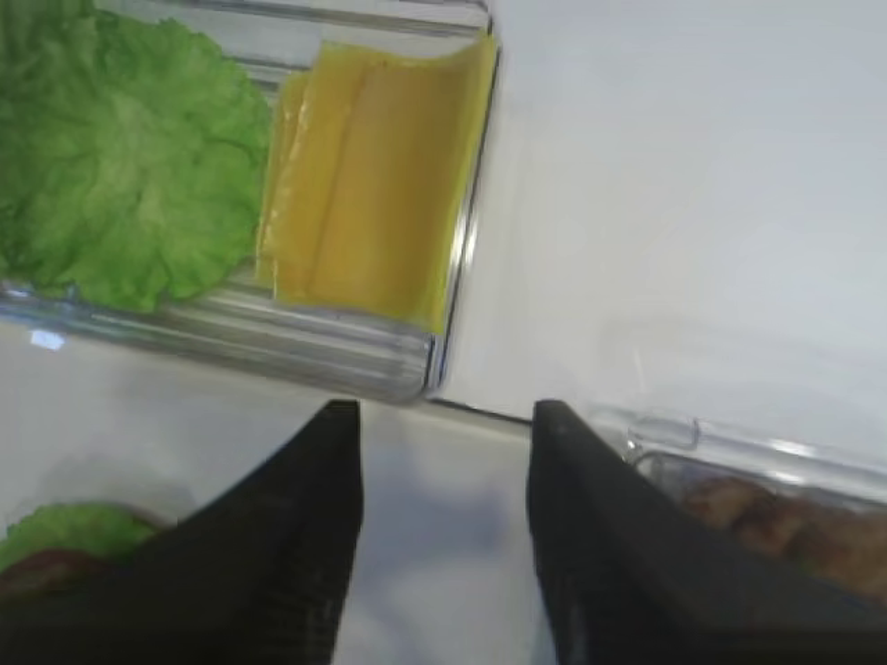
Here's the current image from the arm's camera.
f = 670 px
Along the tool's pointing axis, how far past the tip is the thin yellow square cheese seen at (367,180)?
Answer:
Roughly 15.8 centimeters
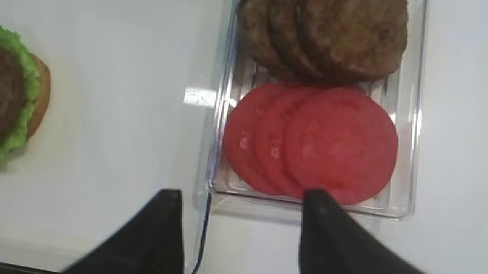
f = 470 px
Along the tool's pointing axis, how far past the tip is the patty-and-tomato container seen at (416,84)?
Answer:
Roughly 23.8 centimeters
